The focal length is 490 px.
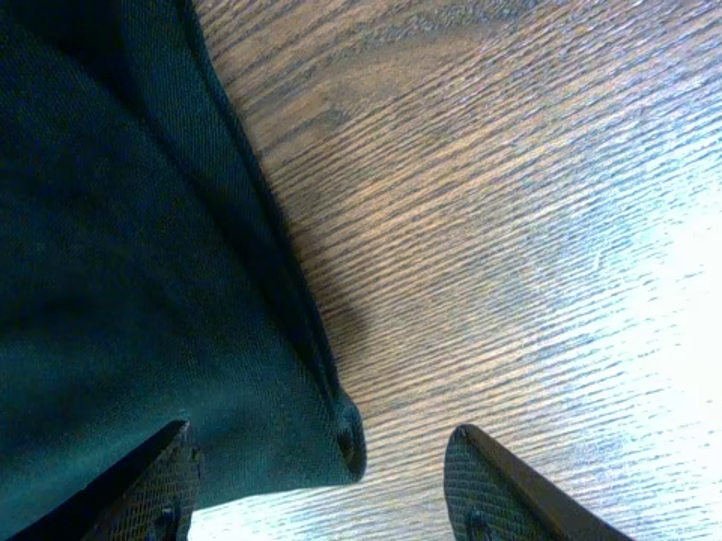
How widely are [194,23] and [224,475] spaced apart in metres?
0.13

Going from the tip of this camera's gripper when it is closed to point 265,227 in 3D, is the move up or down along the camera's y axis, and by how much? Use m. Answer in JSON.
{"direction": "up", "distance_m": 0.045}

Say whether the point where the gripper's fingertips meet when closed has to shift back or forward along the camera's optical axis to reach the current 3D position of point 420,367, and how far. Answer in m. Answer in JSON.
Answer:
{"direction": "forward", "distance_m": 0.036}

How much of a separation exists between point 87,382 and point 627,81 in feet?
0.55

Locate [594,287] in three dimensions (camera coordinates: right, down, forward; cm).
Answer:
(5.4, 0.4, 11.8)

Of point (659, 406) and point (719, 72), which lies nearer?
point (719, 72)

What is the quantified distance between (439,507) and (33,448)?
137 mm

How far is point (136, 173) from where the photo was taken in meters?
0.12

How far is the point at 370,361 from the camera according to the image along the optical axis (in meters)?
0.13

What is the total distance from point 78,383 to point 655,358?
16.3 centimetres

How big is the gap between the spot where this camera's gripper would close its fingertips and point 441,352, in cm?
4.7

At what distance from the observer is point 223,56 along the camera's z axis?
0.11 metres

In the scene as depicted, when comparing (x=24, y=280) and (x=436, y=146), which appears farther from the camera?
(x=24, y=280)

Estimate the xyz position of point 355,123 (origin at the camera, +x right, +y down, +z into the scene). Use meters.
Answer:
(-0.001, -0.034, 0.114)

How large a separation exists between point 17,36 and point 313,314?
10.6 centimetres

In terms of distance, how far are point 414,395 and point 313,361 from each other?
0.03 meters

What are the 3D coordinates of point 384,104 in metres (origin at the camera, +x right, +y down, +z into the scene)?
(0.005, -0.038, 0.112)

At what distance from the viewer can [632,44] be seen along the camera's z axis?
0.334 feet

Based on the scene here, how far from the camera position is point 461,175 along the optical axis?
0.11 meters

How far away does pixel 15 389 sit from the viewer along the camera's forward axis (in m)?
0.16

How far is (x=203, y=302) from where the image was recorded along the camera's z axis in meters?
0.13

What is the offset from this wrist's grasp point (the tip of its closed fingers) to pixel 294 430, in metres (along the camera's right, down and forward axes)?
(-0.011, 0.012, 0.045)

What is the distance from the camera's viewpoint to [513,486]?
6.9cm

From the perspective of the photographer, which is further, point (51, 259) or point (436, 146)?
point (51, 259)

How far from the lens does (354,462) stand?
14.0 cm
